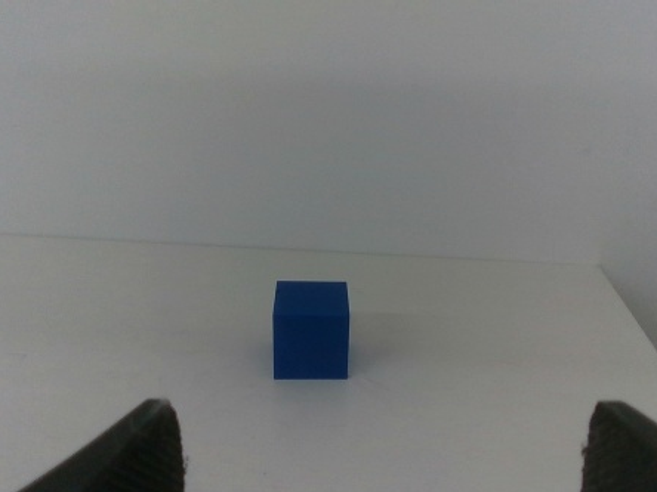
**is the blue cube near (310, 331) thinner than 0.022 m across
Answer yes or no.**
no

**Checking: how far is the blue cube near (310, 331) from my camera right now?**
435 mm

